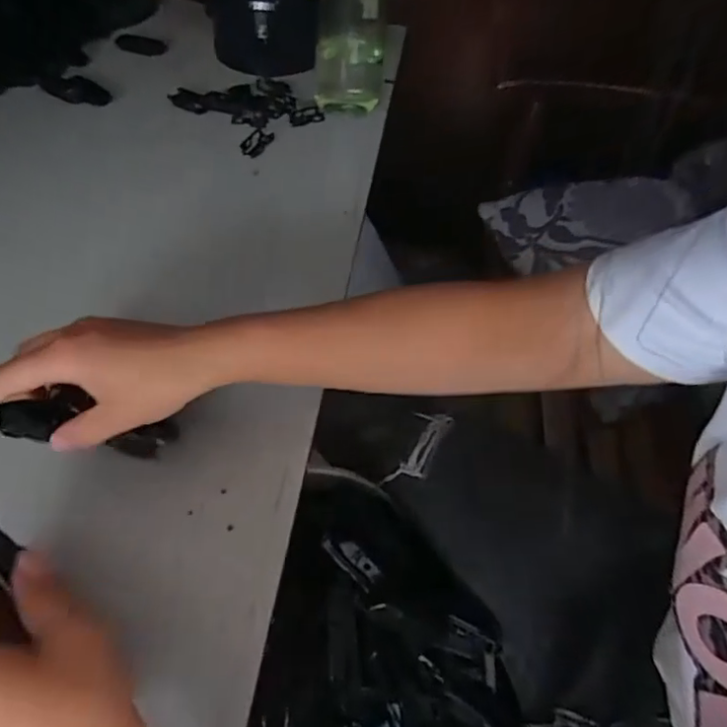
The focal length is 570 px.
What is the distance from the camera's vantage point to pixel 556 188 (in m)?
0.804

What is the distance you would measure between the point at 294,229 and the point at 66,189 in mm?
271

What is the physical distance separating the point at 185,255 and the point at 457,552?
1.490ft

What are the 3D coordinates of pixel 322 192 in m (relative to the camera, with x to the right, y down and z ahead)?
(-0.051, -0.204, 0.650)

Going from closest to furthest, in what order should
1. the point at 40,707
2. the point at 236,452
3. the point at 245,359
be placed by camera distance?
the point at 40,707 < the point at 245,359 < the point at 236,452

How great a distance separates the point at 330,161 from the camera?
2.041 feet

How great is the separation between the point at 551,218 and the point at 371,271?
38.2 cm

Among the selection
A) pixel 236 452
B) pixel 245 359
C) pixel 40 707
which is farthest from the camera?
pixel 236 452

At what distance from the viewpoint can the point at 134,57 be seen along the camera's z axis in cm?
67.0

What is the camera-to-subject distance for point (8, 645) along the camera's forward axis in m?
0.250

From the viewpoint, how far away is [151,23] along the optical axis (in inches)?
27.44

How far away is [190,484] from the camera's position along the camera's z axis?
0.364 m

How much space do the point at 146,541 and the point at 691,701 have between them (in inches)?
11.32

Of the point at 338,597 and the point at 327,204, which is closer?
the point at 338,597

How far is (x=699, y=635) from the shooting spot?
0.974ft

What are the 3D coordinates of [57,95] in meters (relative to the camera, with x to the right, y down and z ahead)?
(-0.355, -0.310, 0.595)

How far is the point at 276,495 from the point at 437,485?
0.869 feet

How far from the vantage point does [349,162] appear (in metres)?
0.624

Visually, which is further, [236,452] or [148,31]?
[148,31]

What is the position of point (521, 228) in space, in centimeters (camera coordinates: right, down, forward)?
(22.0, -19.6, 80.9)

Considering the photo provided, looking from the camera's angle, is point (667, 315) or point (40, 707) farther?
point (667, 315)

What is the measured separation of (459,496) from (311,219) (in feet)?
1.160

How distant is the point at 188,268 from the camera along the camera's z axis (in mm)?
704
